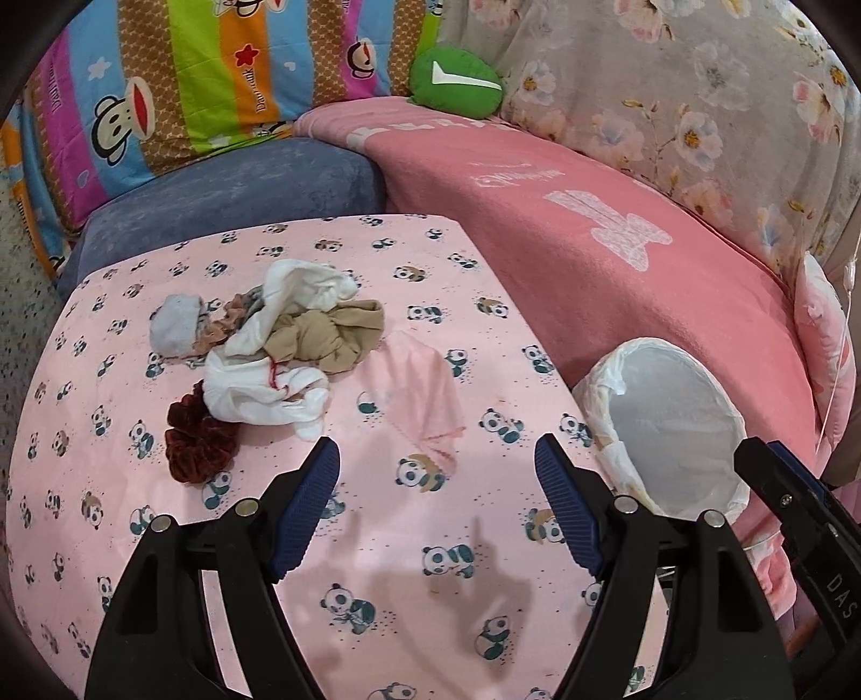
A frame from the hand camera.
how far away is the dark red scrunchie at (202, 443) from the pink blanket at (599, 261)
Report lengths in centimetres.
around 49 centimetres
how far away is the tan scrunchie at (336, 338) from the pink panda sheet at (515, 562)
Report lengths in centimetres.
around 21 centimetres
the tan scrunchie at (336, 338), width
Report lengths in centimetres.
around 5 centimetres
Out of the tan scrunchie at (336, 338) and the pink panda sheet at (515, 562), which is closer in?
the pink panda sheet
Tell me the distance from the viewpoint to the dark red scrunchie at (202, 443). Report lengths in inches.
around 7 inches
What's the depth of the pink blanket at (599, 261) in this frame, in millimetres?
around 407 millimetres
